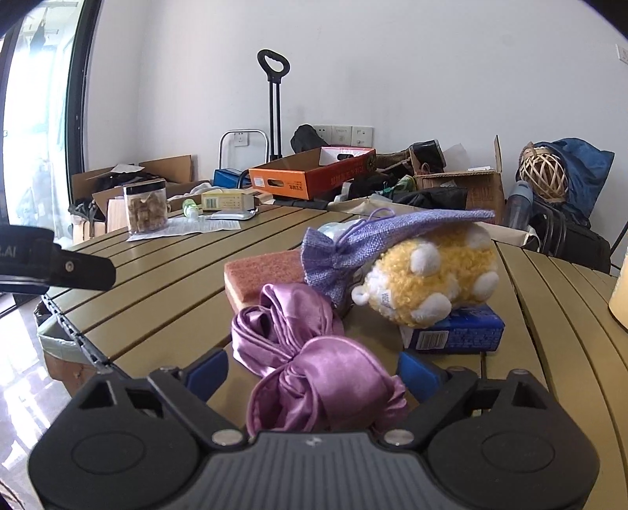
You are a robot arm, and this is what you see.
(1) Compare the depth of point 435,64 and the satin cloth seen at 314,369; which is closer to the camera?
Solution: the satin cloth seen at 314,369
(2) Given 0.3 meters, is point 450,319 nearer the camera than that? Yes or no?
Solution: yes
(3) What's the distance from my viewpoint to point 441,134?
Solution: 0.924 meters
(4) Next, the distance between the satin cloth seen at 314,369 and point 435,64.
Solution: 1.205 meters
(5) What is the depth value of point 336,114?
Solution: 1.058 meters
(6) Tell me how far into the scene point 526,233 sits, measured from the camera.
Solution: 0.502 meters
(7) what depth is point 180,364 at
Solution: 0.176 meters
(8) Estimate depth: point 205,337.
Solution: 0.207 meters
